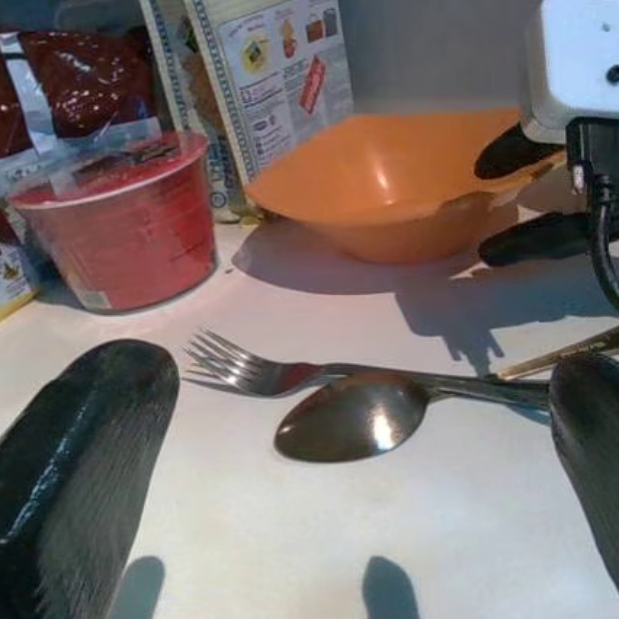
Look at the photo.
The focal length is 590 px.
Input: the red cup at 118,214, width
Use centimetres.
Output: 10.3 centimetres.
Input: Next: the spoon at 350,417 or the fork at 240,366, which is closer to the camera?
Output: The spoon.
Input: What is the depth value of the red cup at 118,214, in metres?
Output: 0.333 metres.
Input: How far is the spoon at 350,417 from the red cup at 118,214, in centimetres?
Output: 18.2 centimetres.
